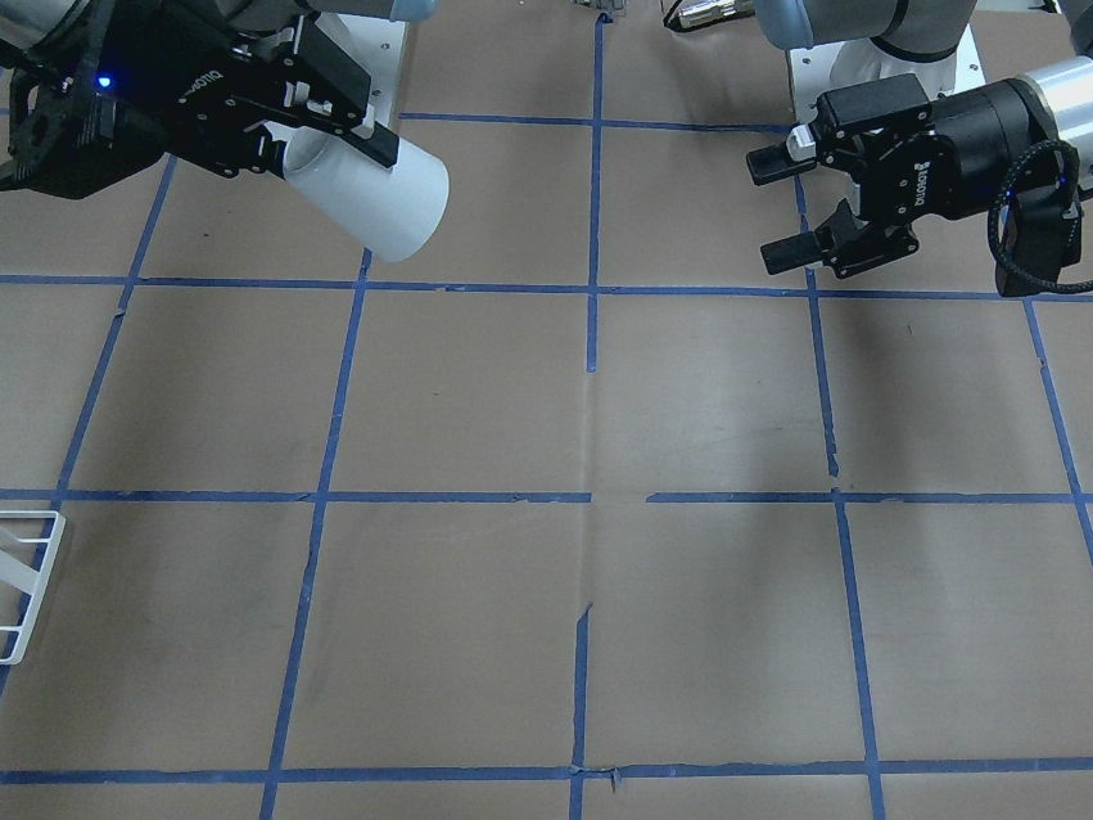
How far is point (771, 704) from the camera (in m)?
0.768
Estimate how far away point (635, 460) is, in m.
0.871
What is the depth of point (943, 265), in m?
1.006
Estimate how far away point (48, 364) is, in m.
0.894
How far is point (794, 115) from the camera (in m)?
1.099
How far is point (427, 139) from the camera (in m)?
1.059
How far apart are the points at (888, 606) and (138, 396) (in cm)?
74.9
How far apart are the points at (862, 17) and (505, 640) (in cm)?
71.8
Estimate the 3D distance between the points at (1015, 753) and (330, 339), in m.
0.751
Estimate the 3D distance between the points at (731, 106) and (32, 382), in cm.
81.1
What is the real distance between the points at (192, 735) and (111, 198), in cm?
59.8
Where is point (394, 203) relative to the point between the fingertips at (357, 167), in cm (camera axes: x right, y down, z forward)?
2.7, 2.5, -1.0
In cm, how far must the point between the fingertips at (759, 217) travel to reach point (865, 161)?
7.7
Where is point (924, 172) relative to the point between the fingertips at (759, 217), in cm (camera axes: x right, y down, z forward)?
9.9, -2.5, -1.6
